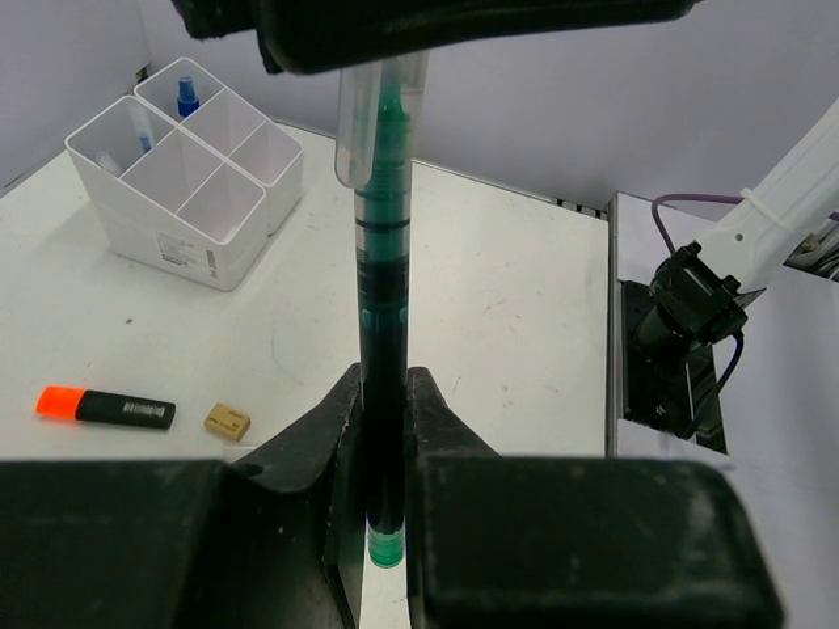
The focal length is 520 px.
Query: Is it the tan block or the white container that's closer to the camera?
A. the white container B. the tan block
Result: B
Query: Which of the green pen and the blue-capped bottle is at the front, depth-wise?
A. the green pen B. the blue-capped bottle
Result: A
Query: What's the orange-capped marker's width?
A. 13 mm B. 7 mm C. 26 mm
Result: C
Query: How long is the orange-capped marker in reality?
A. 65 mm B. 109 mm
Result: B
